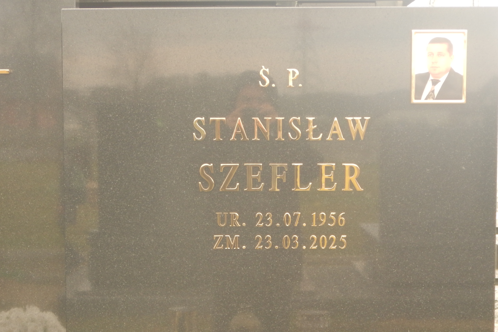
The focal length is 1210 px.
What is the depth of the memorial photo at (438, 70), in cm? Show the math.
Opposite edges: (438, 29), (438, 103)
Real size ≈ 16.0 cm
Size in pixels = 103 - 29 = 74 px
Depth = focal length × real size / size in pixels = 1210 × 16.0 / 74 = 261.6 cm
